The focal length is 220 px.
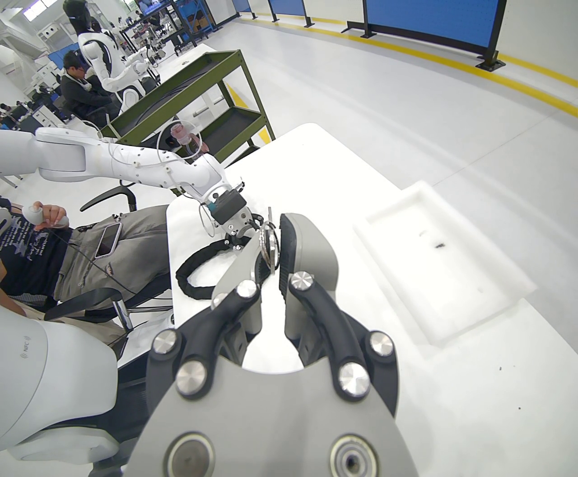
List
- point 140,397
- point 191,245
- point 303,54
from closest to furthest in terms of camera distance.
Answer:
point 191,245, point 140,397, point 303,54

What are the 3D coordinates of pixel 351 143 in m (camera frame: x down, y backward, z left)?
(-0.590, -1.524, -0.487)

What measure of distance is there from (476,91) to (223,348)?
7.131ft

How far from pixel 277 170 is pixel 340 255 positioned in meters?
0.339

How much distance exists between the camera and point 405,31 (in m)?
1.985

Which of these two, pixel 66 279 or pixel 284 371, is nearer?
pixel 284 371

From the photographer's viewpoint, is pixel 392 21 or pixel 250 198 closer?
pixel 250 198

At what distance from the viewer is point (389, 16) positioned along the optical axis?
2.021 m

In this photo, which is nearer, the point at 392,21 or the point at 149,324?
the point at 149,324

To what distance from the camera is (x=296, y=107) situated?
2025mm

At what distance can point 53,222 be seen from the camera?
743 millimetres

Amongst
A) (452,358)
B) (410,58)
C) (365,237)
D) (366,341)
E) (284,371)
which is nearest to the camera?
(366,341)

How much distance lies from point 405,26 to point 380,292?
9.082 ft

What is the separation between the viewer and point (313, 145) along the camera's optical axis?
66.3cm

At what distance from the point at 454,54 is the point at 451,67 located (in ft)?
0.682

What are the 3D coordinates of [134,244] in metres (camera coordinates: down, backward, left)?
(0.067, -0.776, 0.543)

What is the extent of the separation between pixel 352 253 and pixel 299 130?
0.488 meters

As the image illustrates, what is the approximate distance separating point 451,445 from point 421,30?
282.2 centimetres

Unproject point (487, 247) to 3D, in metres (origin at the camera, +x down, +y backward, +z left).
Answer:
(0.034, -0.316, -0.317)

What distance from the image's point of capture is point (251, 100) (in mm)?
2383

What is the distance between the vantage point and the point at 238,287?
81 mm

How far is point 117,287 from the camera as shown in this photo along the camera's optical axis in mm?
738

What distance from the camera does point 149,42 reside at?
3.878m
